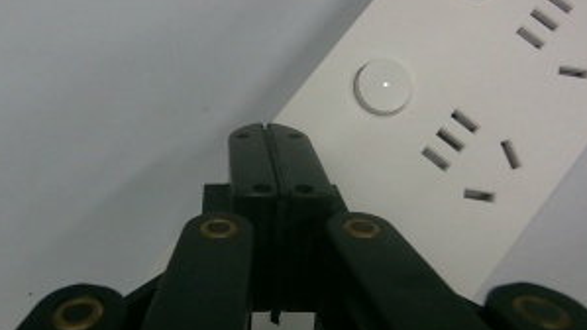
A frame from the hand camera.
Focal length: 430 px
1. Please check if the round switch button's width goes beyond 0.04 meters.
no
2. From where this photo was taken, how far away is the round switch button?
0.112 meters
